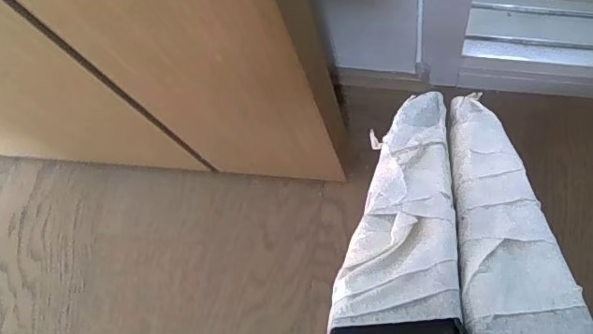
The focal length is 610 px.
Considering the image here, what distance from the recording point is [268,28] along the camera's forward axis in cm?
34.8

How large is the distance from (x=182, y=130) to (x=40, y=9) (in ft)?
0.71

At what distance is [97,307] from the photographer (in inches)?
28.19

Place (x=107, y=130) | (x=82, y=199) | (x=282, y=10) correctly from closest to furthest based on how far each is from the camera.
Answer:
(x=282, y=10) → (x=107, y=130) → (x=82, y=199)

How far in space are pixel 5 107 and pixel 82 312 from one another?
260 millimetres

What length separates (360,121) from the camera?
72.8cm

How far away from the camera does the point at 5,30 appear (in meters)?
0.40

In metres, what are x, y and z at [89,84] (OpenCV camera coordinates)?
(-0.152, -0.062, 0.479)

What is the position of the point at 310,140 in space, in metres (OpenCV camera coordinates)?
(0.014, -0.024, 0.552)

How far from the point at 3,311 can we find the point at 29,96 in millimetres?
314

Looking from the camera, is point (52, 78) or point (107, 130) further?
point (107, 130)

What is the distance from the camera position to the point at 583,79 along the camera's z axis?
664 mm

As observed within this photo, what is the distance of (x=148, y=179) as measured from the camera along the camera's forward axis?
746mm

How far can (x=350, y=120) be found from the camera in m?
0.73

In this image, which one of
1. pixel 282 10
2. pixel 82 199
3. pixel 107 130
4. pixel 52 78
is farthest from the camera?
pixel 82 199

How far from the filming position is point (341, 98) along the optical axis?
2.401 feet

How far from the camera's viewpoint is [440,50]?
0.64 meters

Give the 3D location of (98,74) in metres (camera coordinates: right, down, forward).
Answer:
(-0.139, -0.067, 0.458)

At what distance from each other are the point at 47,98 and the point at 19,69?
63 mm

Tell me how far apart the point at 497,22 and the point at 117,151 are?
0.44 metres

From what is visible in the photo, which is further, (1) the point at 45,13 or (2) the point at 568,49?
(2) the point at 568,49

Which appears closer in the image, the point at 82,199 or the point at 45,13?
the point at 45,13

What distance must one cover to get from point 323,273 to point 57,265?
0.30 meters
